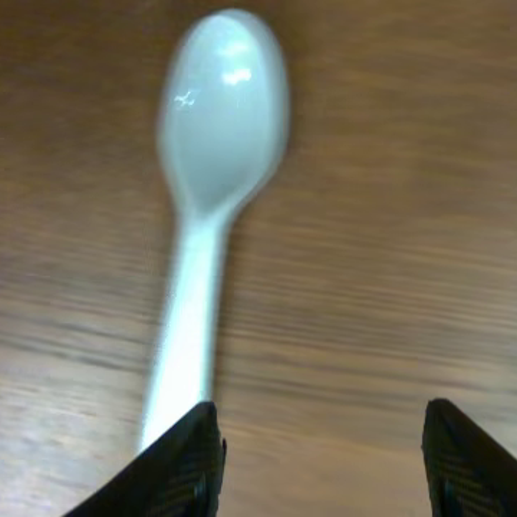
horizontal and vertical fingertip correction for the pale utensil: Left 0.030 m, up 0.054 m
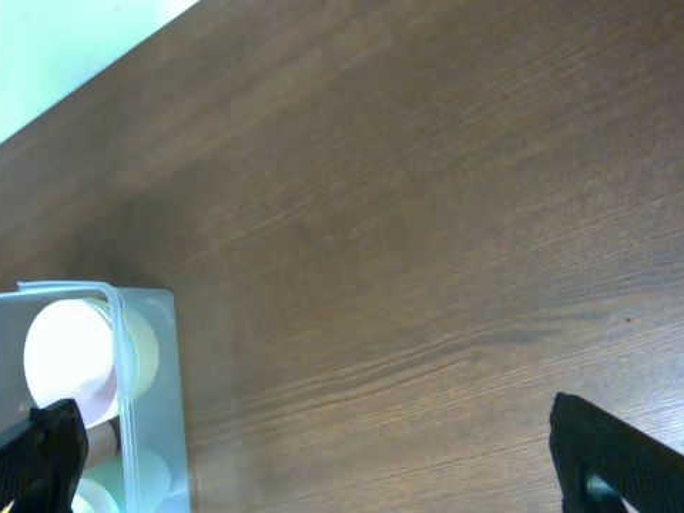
horizontal and vertical fingertip correction for the container at pixel (144, 478): Left 0.143 m, down 0.274 m
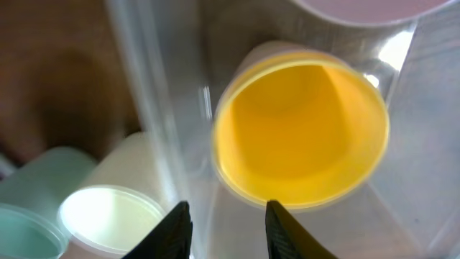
horizontal and vertical fingertip correction for the yellow cup: Right 0.036 m, up 0.003 m
